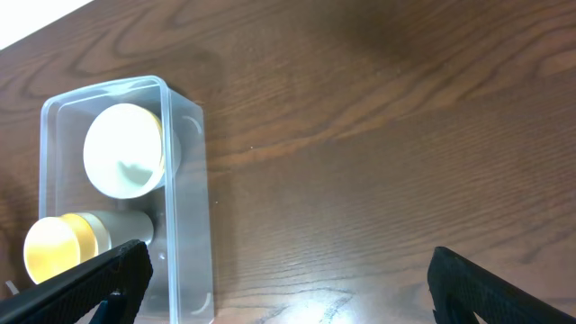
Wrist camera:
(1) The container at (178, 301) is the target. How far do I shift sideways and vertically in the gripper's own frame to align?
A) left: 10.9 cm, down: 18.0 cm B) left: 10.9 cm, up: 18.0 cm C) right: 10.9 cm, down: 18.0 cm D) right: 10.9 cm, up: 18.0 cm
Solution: A
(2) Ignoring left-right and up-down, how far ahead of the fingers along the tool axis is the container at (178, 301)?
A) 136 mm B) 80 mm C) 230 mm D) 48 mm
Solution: A
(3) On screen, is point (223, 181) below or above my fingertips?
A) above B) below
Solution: A
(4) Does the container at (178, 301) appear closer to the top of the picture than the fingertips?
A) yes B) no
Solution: B
